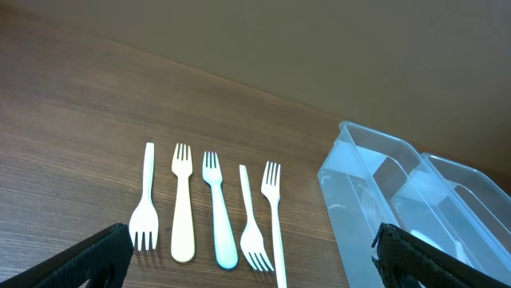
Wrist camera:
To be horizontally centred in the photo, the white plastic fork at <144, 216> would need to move right.
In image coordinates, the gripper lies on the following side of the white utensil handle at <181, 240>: right.
